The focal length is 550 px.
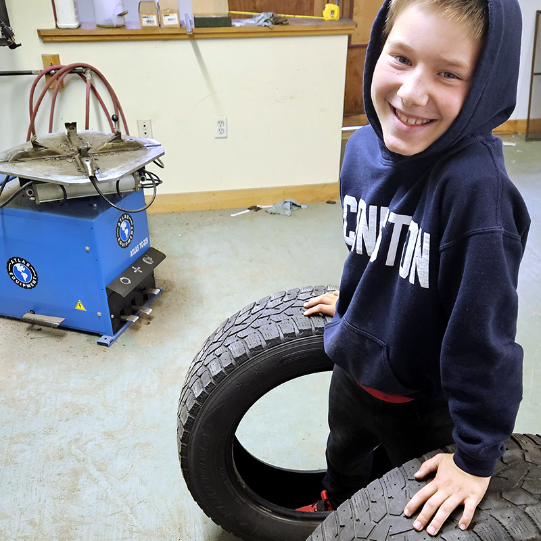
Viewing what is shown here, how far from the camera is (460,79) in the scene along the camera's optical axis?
707 mm

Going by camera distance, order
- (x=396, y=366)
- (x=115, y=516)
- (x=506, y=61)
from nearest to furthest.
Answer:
1. (x=506, y=61)
2. (x=396, y=366)
3. (x=115, y=516)

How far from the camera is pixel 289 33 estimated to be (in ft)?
9.42

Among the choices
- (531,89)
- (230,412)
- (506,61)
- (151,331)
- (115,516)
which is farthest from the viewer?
(531,89)

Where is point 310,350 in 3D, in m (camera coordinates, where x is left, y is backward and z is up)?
(-0.09, -1.21, -0.18)

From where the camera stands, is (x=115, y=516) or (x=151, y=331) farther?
(x=151, y=331)

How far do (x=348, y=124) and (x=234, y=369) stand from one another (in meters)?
3.76

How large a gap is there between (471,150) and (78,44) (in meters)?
2.53

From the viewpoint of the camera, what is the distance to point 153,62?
284 centimetres

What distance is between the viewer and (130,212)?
2.06 meters

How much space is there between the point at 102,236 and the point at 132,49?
1273 millimetres

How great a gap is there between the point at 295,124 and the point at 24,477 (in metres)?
2.28

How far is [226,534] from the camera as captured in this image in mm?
1428

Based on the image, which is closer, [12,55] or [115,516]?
[115,516]

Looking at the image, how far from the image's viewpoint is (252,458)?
1406mm

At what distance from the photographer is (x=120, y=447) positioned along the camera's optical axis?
168 centimetres

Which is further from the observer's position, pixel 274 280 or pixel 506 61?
pixel 274 280

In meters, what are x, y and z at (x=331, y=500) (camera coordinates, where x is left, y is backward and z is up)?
(-0.15, -1.35, -0.56)

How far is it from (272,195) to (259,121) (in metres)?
0.46

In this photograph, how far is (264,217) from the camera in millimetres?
3176

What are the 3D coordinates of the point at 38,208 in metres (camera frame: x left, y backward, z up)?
(0.85, -2.01, 0.23)

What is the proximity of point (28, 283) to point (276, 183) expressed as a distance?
1.61m

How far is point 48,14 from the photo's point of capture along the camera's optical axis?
8.78 ft
